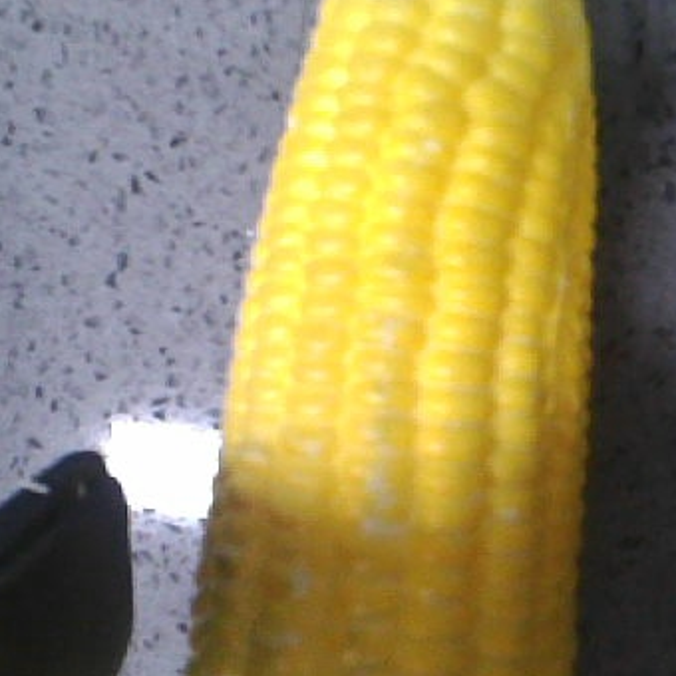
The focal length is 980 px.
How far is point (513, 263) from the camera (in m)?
0.12
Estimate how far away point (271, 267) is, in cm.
12.0
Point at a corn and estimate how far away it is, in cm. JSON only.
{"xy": [386, 597], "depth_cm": 10.5}
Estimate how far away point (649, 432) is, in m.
0.15
